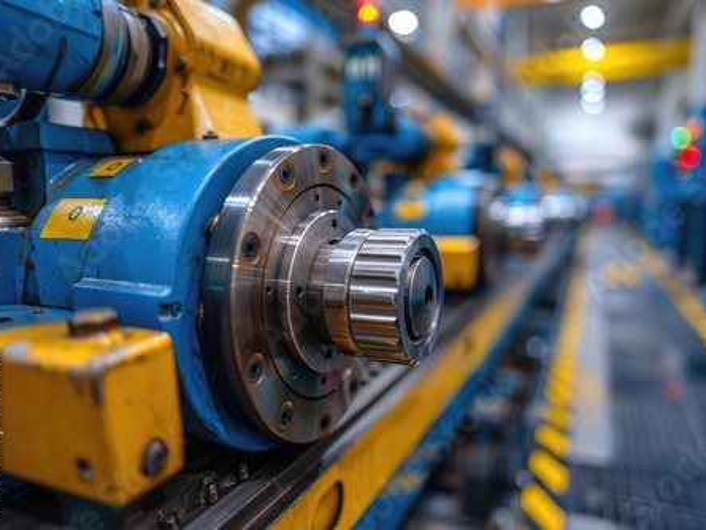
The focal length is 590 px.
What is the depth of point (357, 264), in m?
0.685
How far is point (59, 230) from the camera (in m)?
0.714
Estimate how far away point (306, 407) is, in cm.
74.3
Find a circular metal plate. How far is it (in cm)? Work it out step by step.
Location: (280, 289)
Edges: (276, 435), (292, 146)
Size in pixels = √((292 - 276)² + (435 - 146)²) = 289 px
Actual size ≈ 33.7 cm
Depth = focal length · actual size / size in pixels = 590 · 33.7 / 289 = 68.8 cm
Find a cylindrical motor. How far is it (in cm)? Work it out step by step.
Location: (241, 276)
Edges: (45, 210), (432, 343)
Size in pixels = √((432 - 45)² + (343 - 210)²) = 409 px
Actual size ≈ 47.3 cm
Depth = focal length · actual size / size in pixels = 590 · 47.3 / 409 = 68.2 cm
